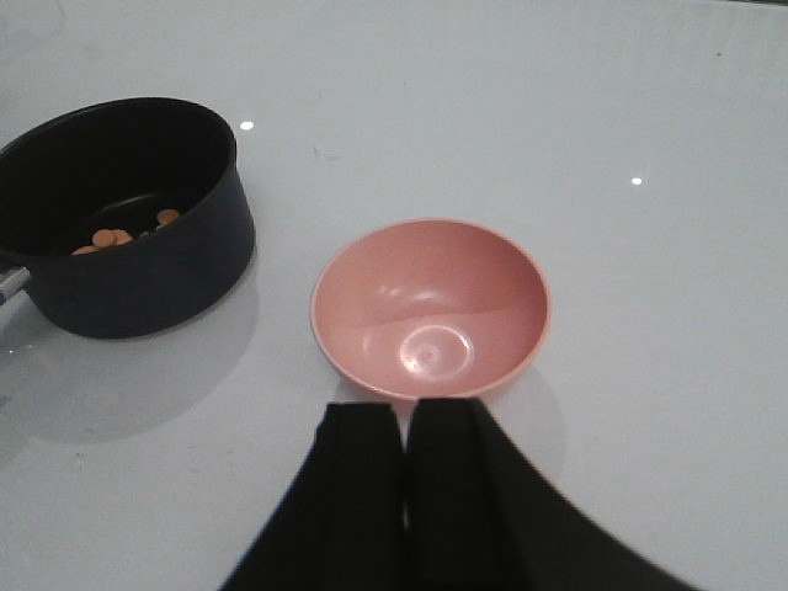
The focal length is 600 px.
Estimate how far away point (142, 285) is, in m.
0.386
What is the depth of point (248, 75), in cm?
66.7
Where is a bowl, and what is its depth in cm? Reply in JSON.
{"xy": [431, 308], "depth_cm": 40.5}
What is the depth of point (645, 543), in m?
0.302
